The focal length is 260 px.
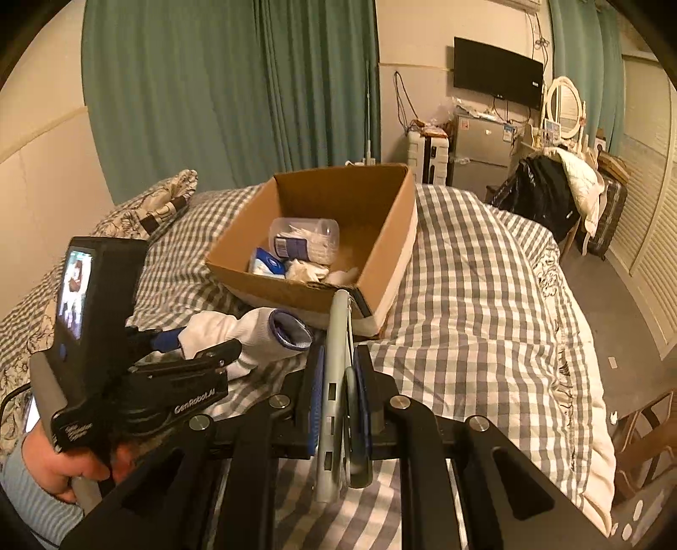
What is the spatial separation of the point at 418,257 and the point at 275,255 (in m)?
0.199

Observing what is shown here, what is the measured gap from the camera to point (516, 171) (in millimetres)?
887

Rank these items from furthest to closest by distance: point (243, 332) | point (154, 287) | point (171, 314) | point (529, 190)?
point (529, 190) → point (154, 287) → point (171, 314) → point (243, 332)

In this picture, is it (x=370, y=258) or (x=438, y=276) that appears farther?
(x=438, y=276)

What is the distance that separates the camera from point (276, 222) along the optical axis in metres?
0.362

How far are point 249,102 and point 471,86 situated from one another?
65.78 inches

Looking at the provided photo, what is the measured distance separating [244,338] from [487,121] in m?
1.835

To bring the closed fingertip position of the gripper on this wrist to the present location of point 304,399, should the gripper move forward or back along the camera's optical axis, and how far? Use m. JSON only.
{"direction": "back", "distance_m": 0.051}

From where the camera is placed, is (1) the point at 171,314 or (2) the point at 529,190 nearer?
(1) the point at 171,314

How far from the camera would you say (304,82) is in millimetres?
1674

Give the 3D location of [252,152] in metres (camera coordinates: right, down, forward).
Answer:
(-0.665, -1.017, 1.749)

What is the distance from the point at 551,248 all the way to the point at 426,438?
59.3 cm

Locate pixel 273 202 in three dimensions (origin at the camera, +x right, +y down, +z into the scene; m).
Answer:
(-0.104, -0.132, 0.397)

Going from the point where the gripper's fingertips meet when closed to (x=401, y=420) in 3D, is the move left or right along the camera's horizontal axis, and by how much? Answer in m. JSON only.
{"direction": "right", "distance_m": 0.018}

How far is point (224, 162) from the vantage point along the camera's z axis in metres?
1.441

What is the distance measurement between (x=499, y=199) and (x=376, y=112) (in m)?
1.313

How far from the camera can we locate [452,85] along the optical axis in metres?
1.390

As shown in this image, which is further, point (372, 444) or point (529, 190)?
point (529, 190)

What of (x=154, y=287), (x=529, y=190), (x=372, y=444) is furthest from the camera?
(x=529, y=190)

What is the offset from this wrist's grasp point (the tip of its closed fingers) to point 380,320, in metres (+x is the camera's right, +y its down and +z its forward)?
(0.042, 0.001, 0.136)

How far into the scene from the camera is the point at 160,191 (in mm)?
538

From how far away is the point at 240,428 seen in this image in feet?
0.204

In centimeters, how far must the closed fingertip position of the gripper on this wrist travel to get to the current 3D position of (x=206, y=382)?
8.3

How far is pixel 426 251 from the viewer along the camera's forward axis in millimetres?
334

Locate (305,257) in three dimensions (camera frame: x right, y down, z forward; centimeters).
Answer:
(-4.5, -3.6, 35.1)

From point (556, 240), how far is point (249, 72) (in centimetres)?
225.5

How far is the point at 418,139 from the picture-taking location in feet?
4.643
